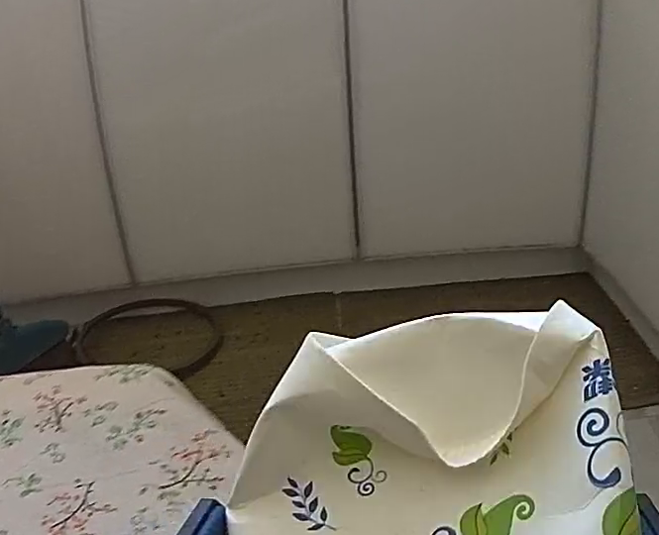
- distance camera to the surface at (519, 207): 40 inches
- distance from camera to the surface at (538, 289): 42 inches
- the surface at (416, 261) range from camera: 42 inches
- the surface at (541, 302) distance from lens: 41 inches
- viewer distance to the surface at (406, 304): 42 inches
